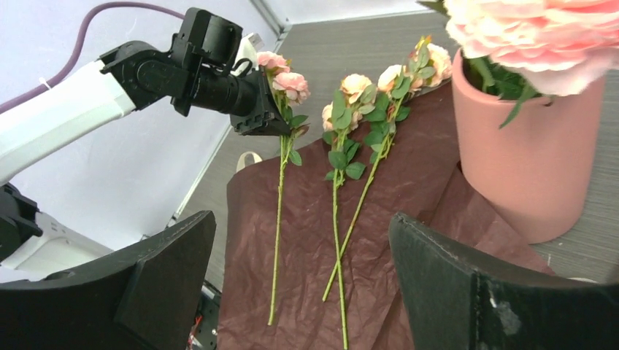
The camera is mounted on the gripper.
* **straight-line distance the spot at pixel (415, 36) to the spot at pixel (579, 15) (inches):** 24.5
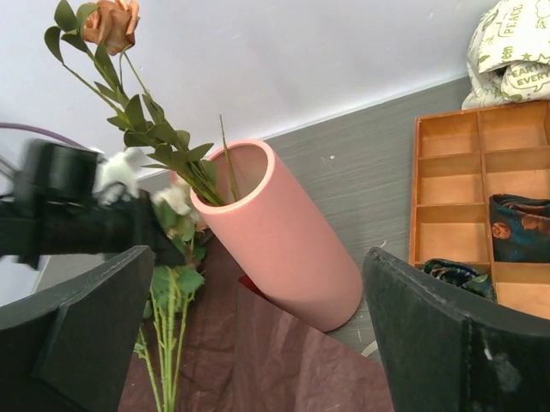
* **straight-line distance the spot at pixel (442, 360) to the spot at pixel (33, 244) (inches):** 14.8
